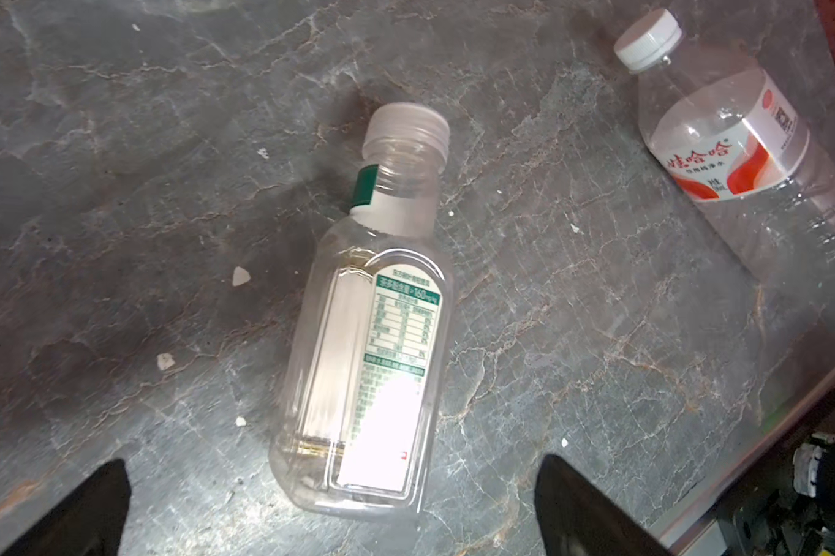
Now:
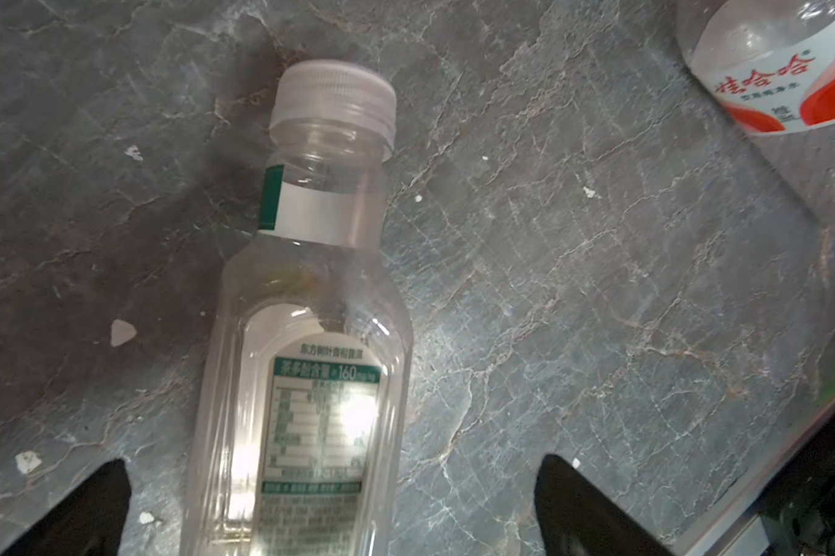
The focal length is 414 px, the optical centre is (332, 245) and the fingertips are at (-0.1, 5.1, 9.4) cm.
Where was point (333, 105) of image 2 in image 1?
[410, 129]
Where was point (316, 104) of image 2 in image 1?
[398, 128]
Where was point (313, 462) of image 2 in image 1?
[396, 348]
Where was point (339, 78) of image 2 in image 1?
[415, 113]
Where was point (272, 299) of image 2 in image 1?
[357, 260]
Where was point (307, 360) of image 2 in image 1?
[396, 280]
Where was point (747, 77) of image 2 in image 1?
[688, 156]
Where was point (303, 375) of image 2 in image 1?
[393, 288]
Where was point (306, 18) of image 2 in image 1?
[382, 80]
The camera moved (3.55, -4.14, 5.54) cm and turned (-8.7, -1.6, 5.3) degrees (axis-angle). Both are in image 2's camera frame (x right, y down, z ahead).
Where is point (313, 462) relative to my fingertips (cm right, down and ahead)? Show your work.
Same point in image 1: (396, 348)
Lens distortion: small
Corrected for the turn = (396, 348) rotated by (8.7, 1.6, -5.3) degrees = (412, 277)
Disparity in y = 277 - 462 = -185 px
Pixels from centre = 277 - 245 = 32 px
Depth = (focal length * move down - pixels from centre * move ahead) / disparity = (414 * (-4.14) - 32 * 5.54) / (-185) = (-1713.96 - 177.28) / (-185) = -1891.24 / (-185) = 10.2 cm
Right of the camera ~ -0.4 cm
Down from the camera ~ 5.0 cm
Offset = (right, down, depth) - fingertips = (-0.4, 5.0, 10.2) - (-0.1, 5.1, 9.4) = (-0.3, -0.1, 0.8) cm
Between the fingers? maybe
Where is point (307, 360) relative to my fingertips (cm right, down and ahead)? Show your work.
Same point in image 1: (396, 280)
Lens distortion: small
Corrected for the turn = (396, 280) rotated by (8.7, 1.6, -5.3) degrees = (408, 210)
Disparity in y = 210 - 360 = -150 px
Pixels from centre = 210 - 245 = -35 px
Depth = (focal length * move down - pixels from centre * move ahead) / disparity = (414 * (-4.14) - (-35) * 5.54) / (-150) = (-1713.96 - (-193.9)) / (-150) = -1520.06 / (-150) = 10.1 cm
Right of the camera ~ -0.6 cm
Down from the camera ~ 2.6 cm
Offset = (right, down, depth) - fingertips = (-0.6, 2.6, 10.1) - (-0.1, 5.1, 9.4) = (-0.5, -2.5, 0.7) cm
Between the fingers? no
